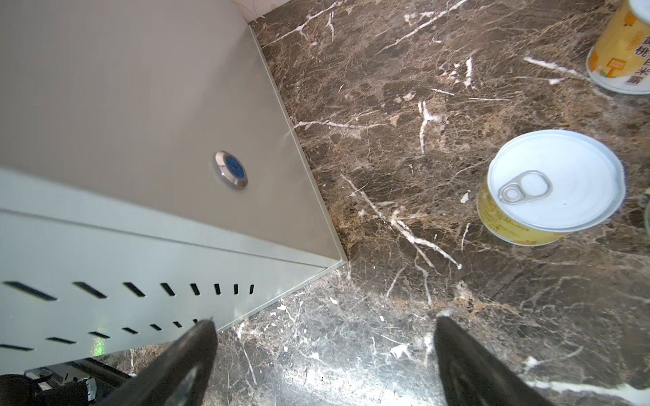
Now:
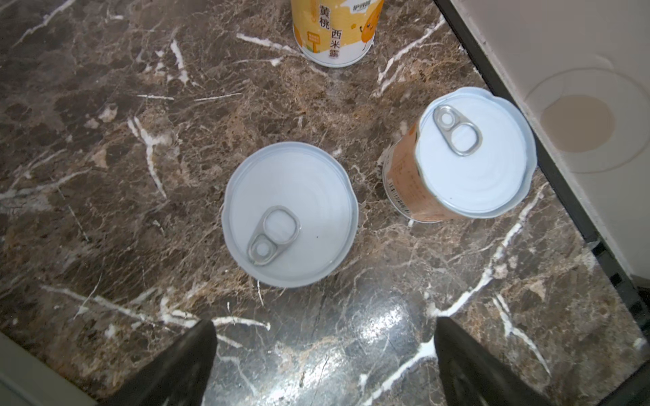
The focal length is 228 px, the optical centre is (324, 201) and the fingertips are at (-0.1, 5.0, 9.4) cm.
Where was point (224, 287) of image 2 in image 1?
[437, 223]
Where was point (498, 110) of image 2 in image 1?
out of view
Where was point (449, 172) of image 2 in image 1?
out of view
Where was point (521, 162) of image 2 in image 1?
out of view
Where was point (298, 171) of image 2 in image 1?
[568, 153]
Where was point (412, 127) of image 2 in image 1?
out of view
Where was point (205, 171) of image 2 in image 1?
[456, 145]
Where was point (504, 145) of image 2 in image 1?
out of view
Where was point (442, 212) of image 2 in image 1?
out of view
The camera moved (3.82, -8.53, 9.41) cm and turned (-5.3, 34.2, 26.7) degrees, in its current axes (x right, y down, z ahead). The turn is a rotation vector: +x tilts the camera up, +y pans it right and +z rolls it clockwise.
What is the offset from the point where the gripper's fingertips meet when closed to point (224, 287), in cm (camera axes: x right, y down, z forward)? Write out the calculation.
In image 1: (437, 223)
Lens distortion: small
Corrected for the turn = (437, 223) rotated by (5.3, -34.2, -26.7) degrees = (290, 183)
Parallax in y = 183 - 287 = -104 px
Pixels from centre = 183 - 201 = -18 px
Depth = (focal length × move down - pixels from centre × move ahead) / parallax = (228 × (-8.53) - (-18) × 9.41) / (-104) = (-1944.84 - (-169.38)) / (-104) = -1775.46 / (-104) = 17.1 cm
Right of the camera ≈ -7.5 cm
Down from the camera ≈ 6.0 cm
Offset = (right, down, depth) - fingertips = (-7.5, 6.0, 17.1) - (-0.1, 5.0, 9.4) = (-7.4, 1.0, 7.7) cm
Between the fingers? no
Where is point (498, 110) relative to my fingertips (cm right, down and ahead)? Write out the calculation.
In image 1: out of view, so can't triangulate
Estimated depth ≈ 14.0 cm
Right of the camera ≈ 10.7 cm
Down from the camera ≈ -5.2 cm
Offset = (right, down, depth) - fingertips = (10.7, -5.2, 14.0) - (-0.1, 5.0, 9.4) = (10.8, -10.2, 4.6) cm
Between the fingers? no
